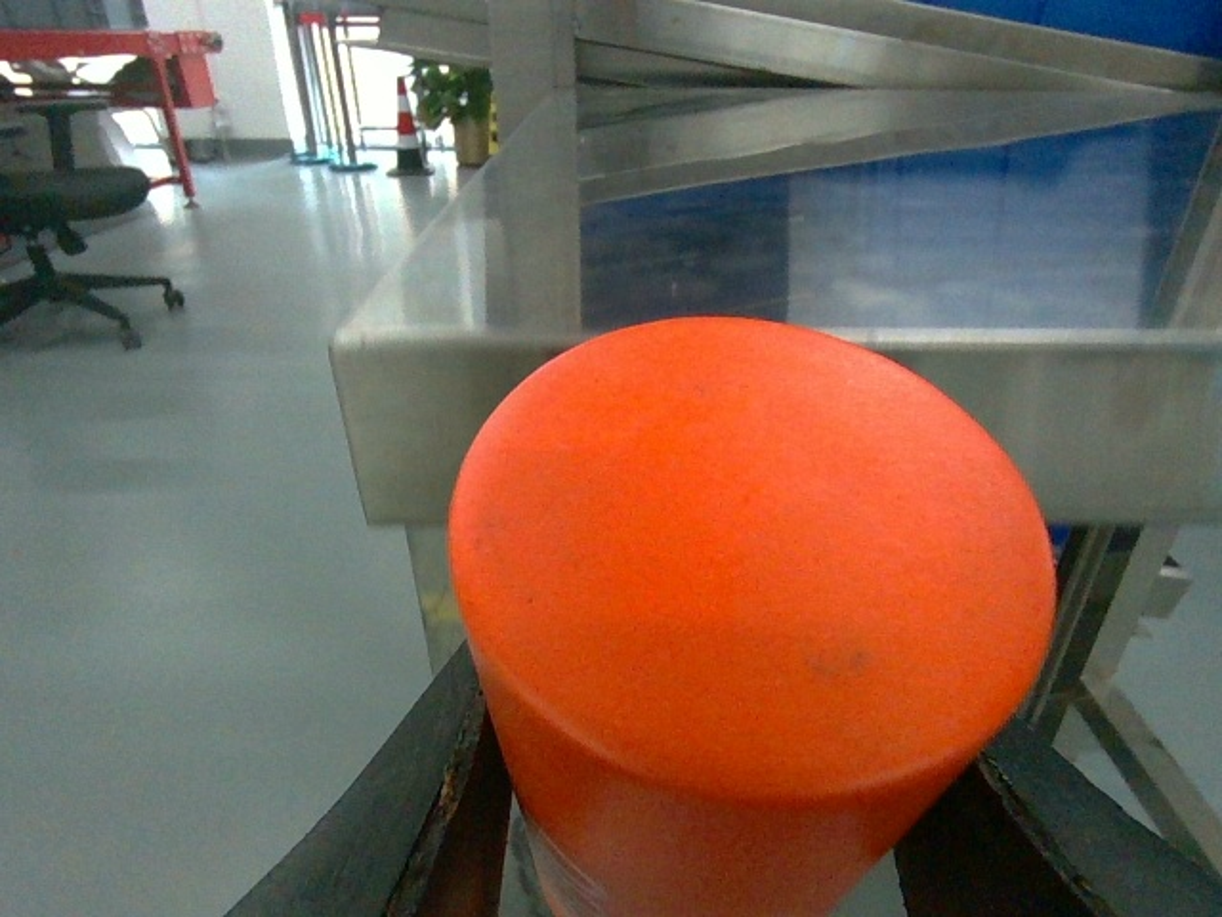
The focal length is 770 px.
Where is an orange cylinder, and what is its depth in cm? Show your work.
Location: (753, 568)
Endpoints: (464, 617), (1051, 617)
Size in pixels = 1051 - 464 = 587 px
Physical size ≈ 4.8 cm
Distance = focal length · physical size / size in pixels = 770 · 4.8 / 587 = 6.3 cm
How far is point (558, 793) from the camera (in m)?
0.07
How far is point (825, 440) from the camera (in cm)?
6.4
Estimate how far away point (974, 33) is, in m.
0.66
